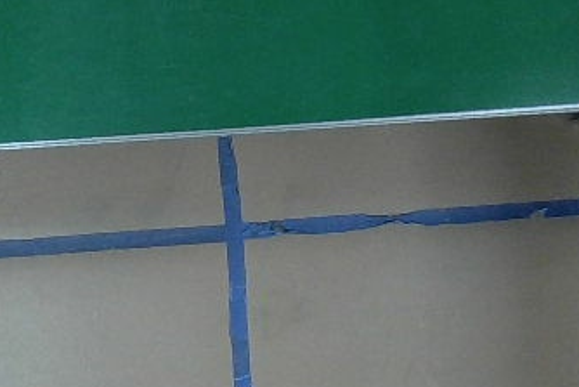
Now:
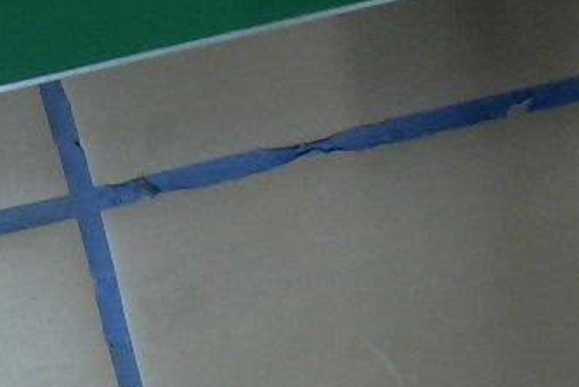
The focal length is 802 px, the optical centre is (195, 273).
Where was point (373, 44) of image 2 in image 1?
[445, 155]
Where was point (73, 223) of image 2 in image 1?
[223, 245]
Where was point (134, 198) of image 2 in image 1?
[269, 234]
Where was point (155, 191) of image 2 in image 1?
[284, 231]
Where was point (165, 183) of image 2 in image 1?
[292, 227]
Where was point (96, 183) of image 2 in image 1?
[244, 219]
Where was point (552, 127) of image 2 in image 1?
[560, 229]
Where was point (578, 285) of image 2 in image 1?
[572, 346]
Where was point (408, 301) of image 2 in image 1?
[450, 339]
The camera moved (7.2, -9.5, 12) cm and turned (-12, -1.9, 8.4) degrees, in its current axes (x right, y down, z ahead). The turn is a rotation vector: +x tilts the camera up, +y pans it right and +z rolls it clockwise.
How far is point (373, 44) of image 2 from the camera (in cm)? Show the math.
In image 1: (445, 155)
Lens distortion: small
Corrected for the turn = (445, 155) rotated by (12, 1.9, -8.4) degrees = (456, -68)
Disparity in y = -68 - 44 = -112 px
Pixels from centre = -68 - 273 = -341 px
Depth = (focal length * move down - pixels from centre * move ahead) / disparity = (802 * (-9.5) - (-341) * 12) / (-112) = (-7619 - (-4092)) / (-112) = -3527 / (-112) = 31.5 cm
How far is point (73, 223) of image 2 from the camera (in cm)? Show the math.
In image 1: (223, 245)
Lens distortion: small
Corrected for the turn = (223, 245) rotated by (12, 1.9, -8.4) degrees = (234, 67)
Disparity in x = 234 - 73 = 161 px
Pixels from centre = 234 - 195 = 39 px
Depth = (focal length * move right - pixels from centre * move ahead) / disparity = (802 * 7.2 - 39 * 12) / 161 = (5774.4 - 468) / 161 = 5306.4 / 161 = 33.0 cm
